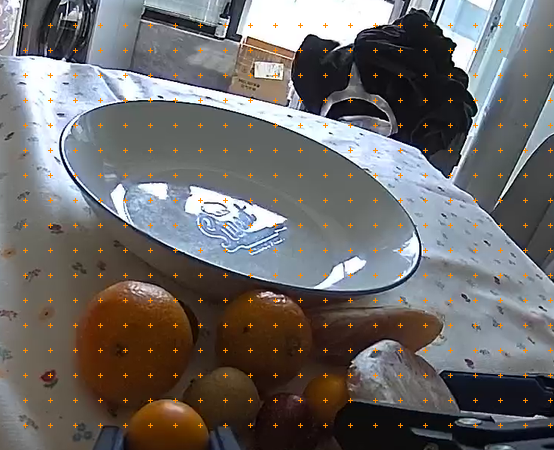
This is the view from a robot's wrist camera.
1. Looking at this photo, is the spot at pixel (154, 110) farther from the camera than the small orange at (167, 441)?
yep
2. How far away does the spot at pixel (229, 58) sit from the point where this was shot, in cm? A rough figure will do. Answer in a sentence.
That's 280 cm.
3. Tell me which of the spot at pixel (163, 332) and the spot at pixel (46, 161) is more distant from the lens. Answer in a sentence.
That's the spot at pixel (46, 161).
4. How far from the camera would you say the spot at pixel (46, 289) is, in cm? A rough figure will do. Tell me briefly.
About 23 cm.
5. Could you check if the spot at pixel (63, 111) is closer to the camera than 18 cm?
nope
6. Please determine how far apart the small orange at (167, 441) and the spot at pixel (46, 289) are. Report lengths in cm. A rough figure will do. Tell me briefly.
About 12 cm.
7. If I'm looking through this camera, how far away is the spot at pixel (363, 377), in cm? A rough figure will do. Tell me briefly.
About 20 cm from the camera.
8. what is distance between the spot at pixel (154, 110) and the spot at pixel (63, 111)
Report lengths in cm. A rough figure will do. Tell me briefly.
Roughly 9 cm.
